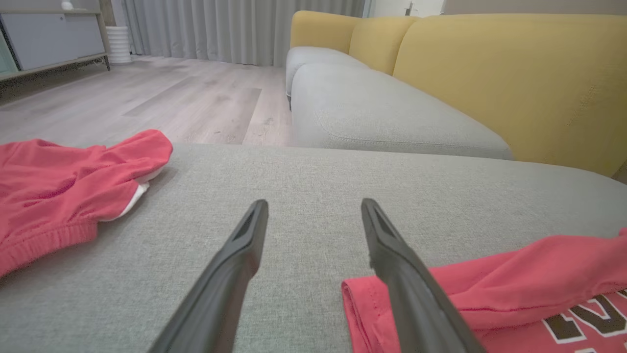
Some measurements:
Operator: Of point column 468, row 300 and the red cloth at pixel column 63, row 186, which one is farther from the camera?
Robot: the red cloth at pixel column 63, row 186
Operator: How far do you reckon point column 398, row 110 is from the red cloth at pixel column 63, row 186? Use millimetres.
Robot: 695 millimetres
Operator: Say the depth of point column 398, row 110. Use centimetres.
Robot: 67.4 centimetres
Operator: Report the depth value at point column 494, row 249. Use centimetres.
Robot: 21.8 centimetres
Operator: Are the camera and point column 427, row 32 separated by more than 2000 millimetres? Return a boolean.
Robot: false
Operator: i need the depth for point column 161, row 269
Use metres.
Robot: 0.171 metres
